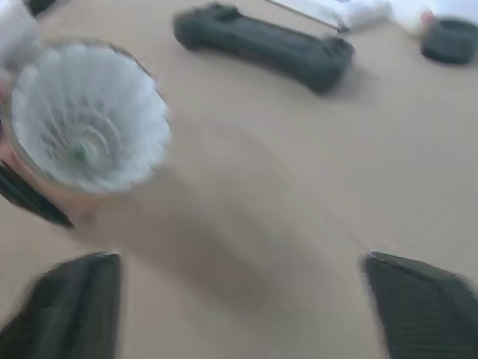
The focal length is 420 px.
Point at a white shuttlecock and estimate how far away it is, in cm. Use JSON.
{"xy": [83, 114], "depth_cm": 19.9}
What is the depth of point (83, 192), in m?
0.190
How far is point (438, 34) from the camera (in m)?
0.496
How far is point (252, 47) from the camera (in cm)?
46.4
